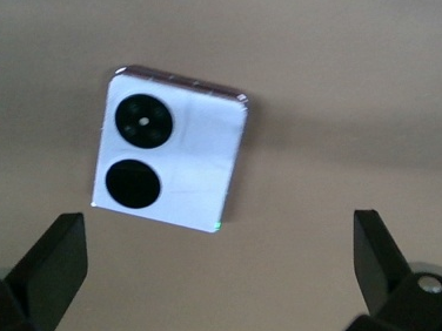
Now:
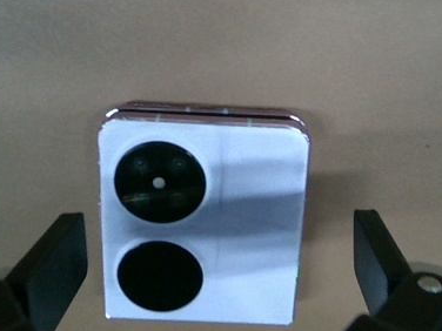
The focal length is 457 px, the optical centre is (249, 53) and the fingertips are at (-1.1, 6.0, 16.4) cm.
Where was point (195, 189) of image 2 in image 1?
[165, 130]
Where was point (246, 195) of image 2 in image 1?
[198, 140]
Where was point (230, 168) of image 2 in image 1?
[191, 121]
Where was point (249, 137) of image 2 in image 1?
[207, 103]
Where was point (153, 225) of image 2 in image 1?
[135, 149]
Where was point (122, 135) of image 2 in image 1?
[125, 86]
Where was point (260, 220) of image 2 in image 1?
[205, 158]
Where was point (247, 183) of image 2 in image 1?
[200, 133]
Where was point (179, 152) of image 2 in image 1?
[160, 104]
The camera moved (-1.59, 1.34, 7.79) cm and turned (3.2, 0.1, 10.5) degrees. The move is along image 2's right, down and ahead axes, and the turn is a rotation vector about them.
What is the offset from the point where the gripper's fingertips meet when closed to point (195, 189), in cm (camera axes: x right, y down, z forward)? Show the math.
Same point in image 1: (165, 130)
Lens distortion: small, but the point shifts too little to triangulate reliably
Estimated depth ≈ 15.6 cm
Right of the camera = (x - centre x) · depth / focal length = (195 - 249) · 15.6 / 457 = -1.8 cm
Down from the camera = (y - centre y) · depth / focal length = (189 - 53) · 15.6 / 457 = 4.6 cm
From the fingertips = (right, down, depth) - fingertips = (-1.8, 4.6, 15.6) - (-1.1, 6.0, 16.4) = (-0.7, -1.4, -0.8) cm
Between the fingers? maybe
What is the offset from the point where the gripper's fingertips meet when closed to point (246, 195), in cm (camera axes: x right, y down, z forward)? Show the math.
Same point in image 1: (198, 140)
Lens distortion: small
Without the rotation = (198, 140) rotated by (-3.2, -0.1, -10.5) degrees = (216, 175)
Shift in x = 216 - 246 = -30 px
Pixels from centre = 216 - 249 = -33 px
Depth = (focal length · move right - pixels from centre · move ahead) / shift = (457 · (-1.59) - (-33) · 7.79) / (-30) = (-726.63 - (-257.07)) / (-30) = -469.56 / (-30) = 15.7 cm
Right of the camera = (x - centre x) · depth / focal length = (246 - 249) · 15.7 / 457 = -0.1 cm
Down from the camera = (y - centre y) · depth / focal length = (195 - 53) · 15.7 / 457 = 4.9 cm
From the fingertips = (right, down, depth) - fingertips = (-0.1, 4.9, 15.7) - (-1.1, 6.0, 16.4) = (1.0, -1.1, -0.7) cm
Between the fingers? maybe
